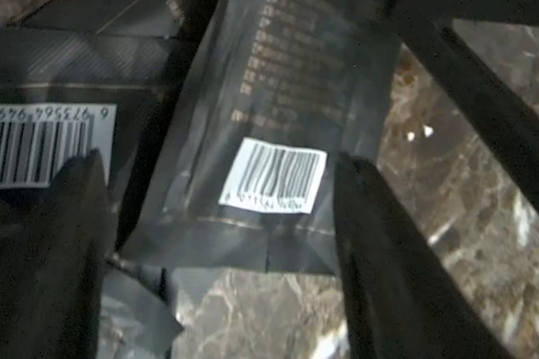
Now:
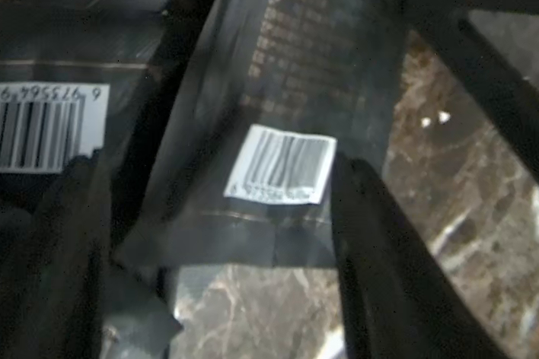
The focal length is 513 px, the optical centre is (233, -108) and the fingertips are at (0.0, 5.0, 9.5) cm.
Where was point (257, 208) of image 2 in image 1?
[250, 216]
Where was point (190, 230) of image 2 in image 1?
[187, 234]
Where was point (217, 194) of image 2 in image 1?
[212, 202]
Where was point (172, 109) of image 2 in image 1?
[169, 126]
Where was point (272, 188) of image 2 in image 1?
[265, 197]
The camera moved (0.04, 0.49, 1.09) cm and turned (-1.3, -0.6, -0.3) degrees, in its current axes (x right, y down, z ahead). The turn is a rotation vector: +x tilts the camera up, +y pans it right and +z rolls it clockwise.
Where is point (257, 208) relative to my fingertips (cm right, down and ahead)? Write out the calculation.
In image 1: (250, 216)
Lens distortion: small
With the camera's turn undone = (250, 216) rotated by (1.3, 0.6, 0.3) degrees = (253, 200)
Disparity in y = 200 - 208 = -8 px, too small to triangulate
Depth by eye ≈ 12.2 cm
Right of the camera ≈ 0.6 cm
Down from the camera ≈ 7.0 cm
From the fingertips = (right, down, depth) - fingertips = (0.6, 7.0, 12.2) - (0.0, 5.0, 9.5) = (0.6, 2.0, 2.7) cm
Between the fingers? no
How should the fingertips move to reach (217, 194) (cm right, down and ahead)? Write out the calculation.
In image 1: (212, 202)
Lens distortion: small
With the camera's turn undone = (212, 202) rotated by (1.3, 0.6, 0.3) degrees = (216, 186)
Disparity in y = 186 - 194 = -8 px, too small to triangulate
Depth by eye ≈ 11.6 cm
Right of the camera ≈ -0.4 cm
Down from the camera ≈ 6.4 cm
From the fingertips = (right, down, depth) - fingertips = (-0.4, 6.4, 11.6) - (0.0, 5.0, 9.5) = (-0.4, 1.4, 2.1) cm
Between the fingers? no
